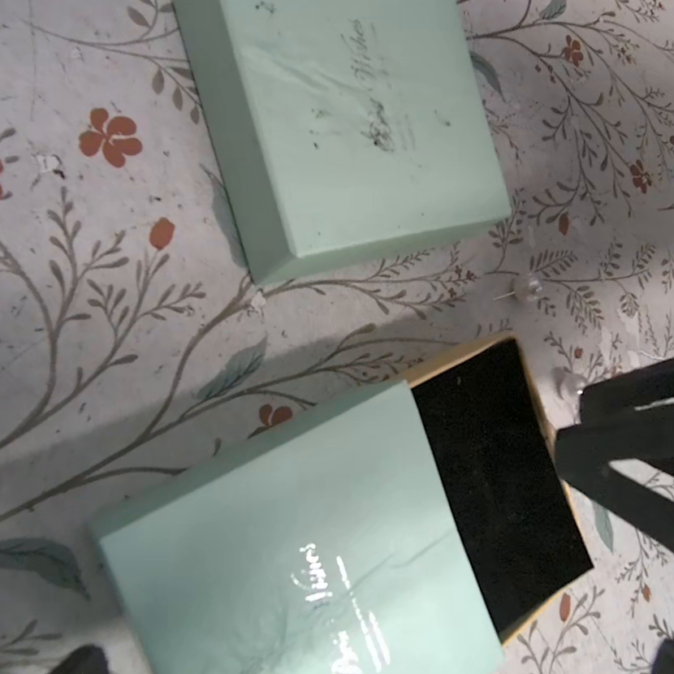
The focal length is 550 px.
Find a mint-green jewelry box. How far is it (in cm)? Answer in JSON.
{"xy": [319, 22], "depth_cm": 16.5}
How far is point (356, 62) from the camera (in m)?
0.171
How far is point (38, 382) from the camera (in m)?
0.147
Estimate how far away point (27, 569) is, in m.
0.141
